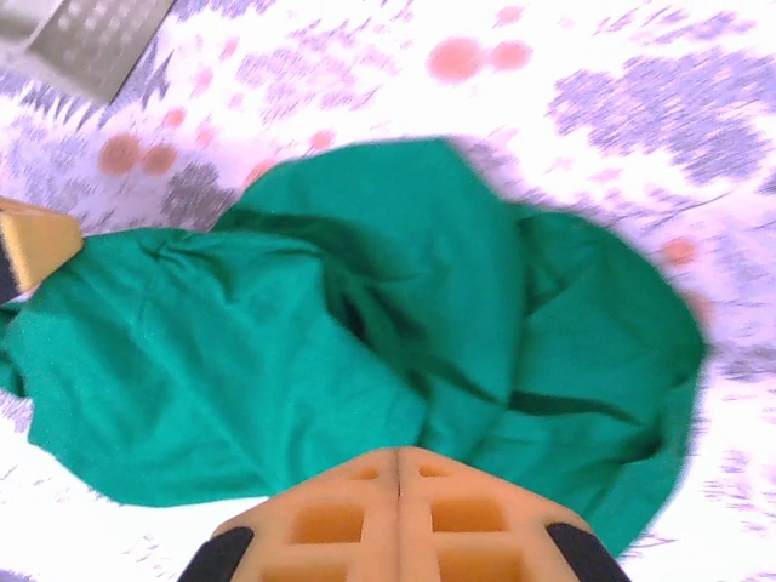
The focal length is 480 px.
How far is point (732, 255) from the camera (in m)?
0.288
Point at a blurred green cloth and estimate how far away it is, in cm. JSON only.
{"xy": [400, 291], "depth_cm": 29.9}
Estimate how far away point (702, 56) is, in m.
0.326
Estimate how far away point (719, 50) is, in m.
0.325
